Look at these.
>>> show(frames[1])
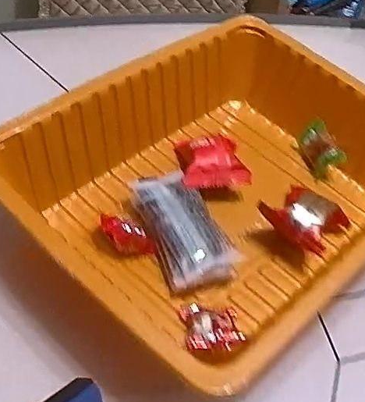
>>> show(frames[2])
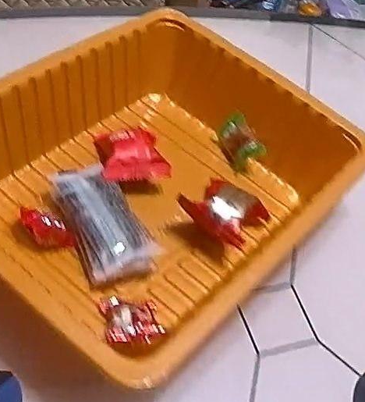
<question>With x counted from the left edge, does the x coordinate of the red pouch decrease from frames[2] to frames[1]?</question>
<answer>no</answer>
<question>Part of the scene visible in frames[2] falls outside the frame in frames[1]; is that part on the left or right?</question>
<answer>right</answer>
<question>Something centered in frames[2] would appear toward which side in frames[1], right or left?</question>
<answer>right</answer>
